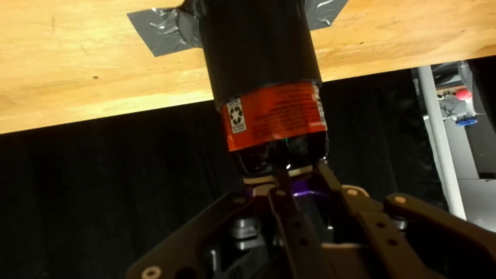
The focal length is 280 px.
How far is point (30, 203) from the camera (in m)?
0.534
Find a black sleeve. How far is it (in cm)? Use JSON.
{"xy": [259, 46], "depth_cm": 16.5}
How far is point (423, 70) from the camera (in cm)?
83.9
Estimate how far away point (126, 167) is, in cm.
59.4
